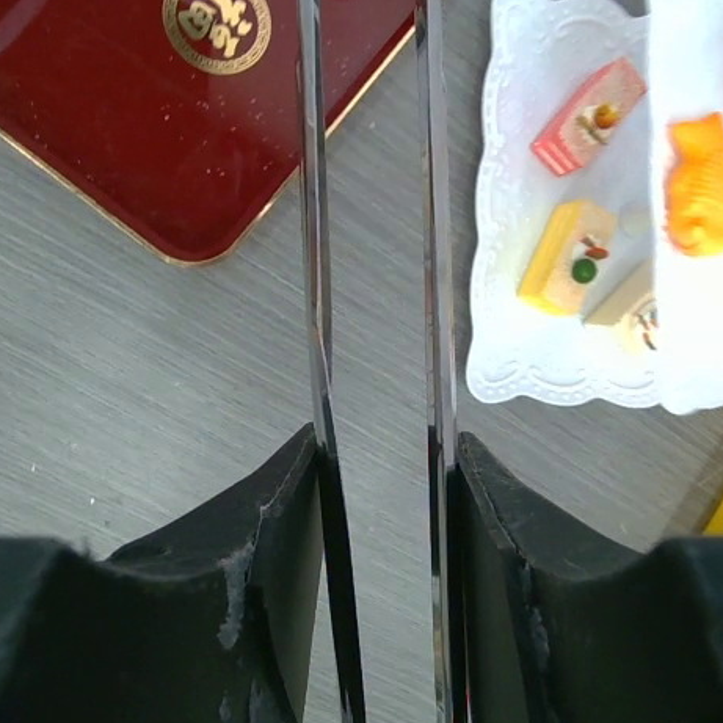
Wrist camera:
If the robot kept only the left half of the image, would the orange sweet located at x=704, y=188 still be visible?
No

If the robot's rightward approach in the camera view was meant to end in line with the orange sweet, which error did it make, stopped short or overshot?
Stopped short

